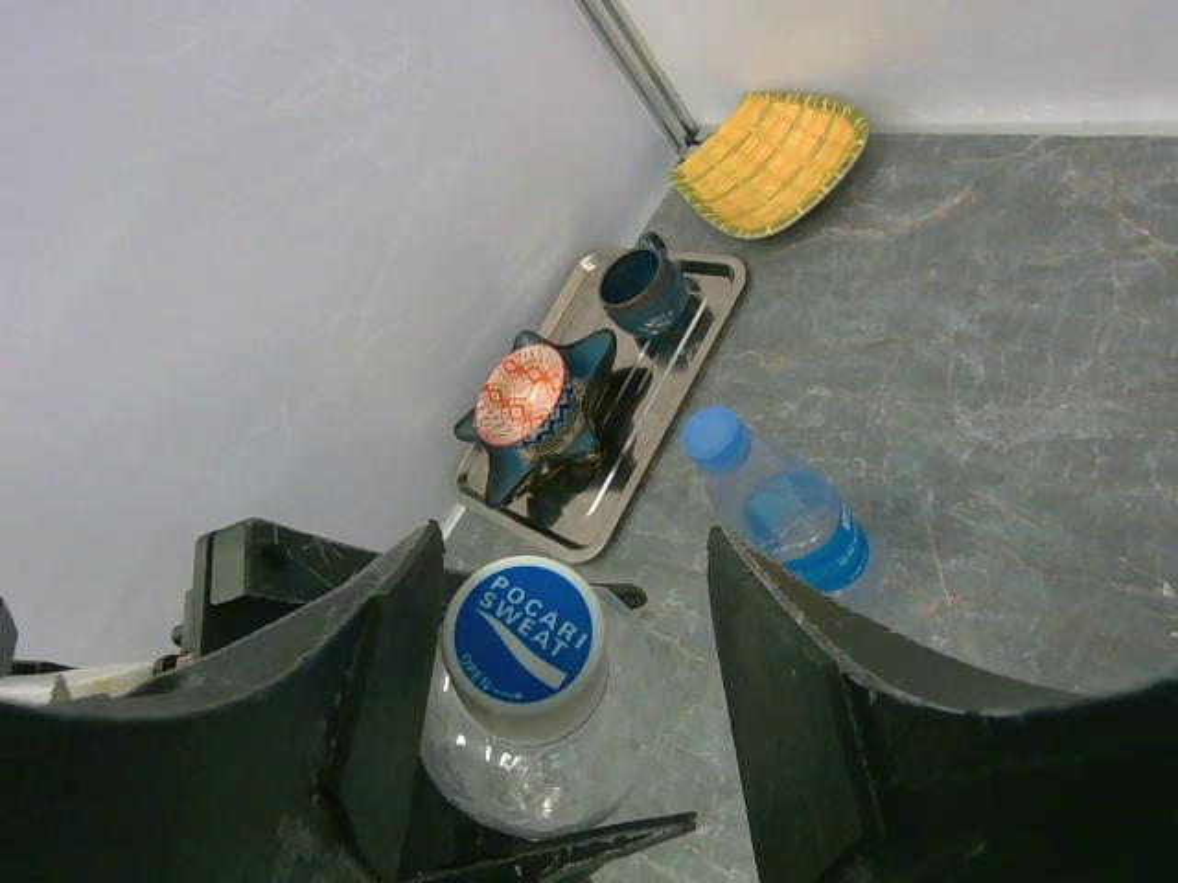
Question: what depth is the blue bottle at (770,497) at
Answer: roughly 402 millimeters

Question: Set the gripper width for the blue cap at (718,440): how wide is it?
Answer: roughly 37 millimeters

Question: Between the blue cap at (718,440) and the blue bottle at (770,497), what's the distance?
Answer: roughly 56 millimeters

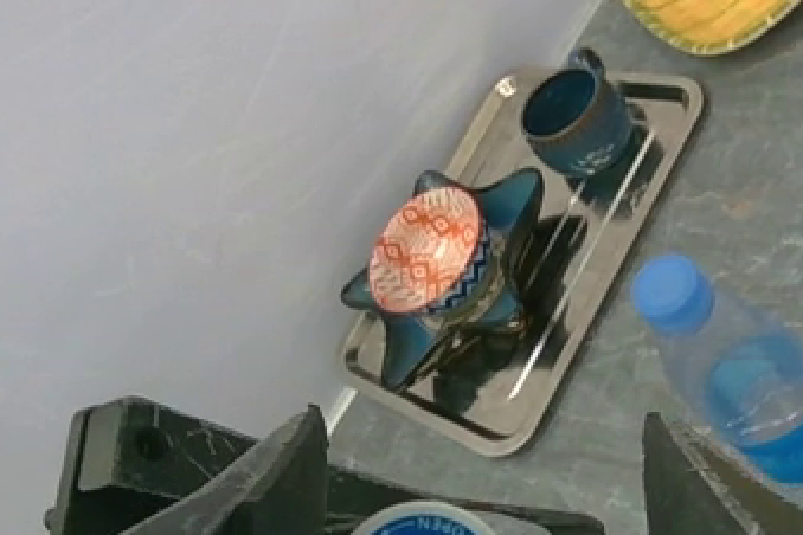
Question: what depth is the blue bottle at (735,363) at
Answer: roughly 428 millimeters

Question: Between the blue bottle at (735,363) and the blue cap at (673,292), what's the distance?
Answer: roughly 55 millimeters

